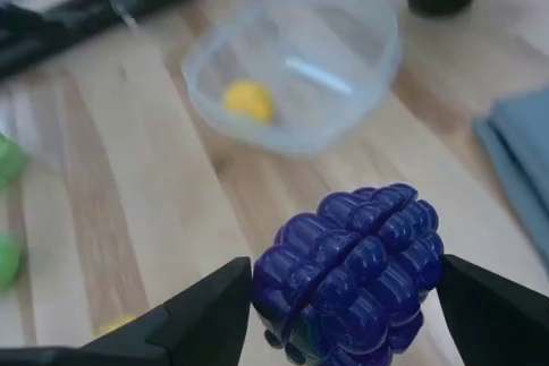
- how far r the fingers from the knobbly purple berry at (349, 281)
Report lengths in inches.
= 0.6
